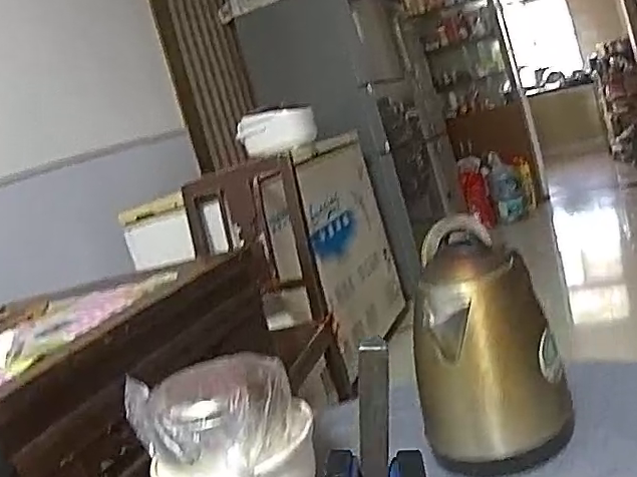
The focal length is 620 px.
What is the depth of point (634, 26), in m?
3.804
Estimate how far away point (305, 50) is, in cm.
282.0
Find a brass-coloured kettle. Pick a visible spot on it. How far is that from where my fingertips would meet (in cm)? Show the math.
Where the fingertips would meet: at (371, 474), depth ≈ 12.9 cm
Brass-coloured kettle: at (493, 386), depth ≈ 55.2 cm
Forward = object depth − fingertip depth = 55.2 − 12.9 = 42.3 cm
Right of the fingertips ≈ 11.4 cm
Down from the fingertips ≈ 3.8 cm
Distance = √(forward² + right² + down²) = √(42.3² + 11.4² + 3.8²) = 44.0 cm
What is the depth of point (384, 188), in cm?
290.5
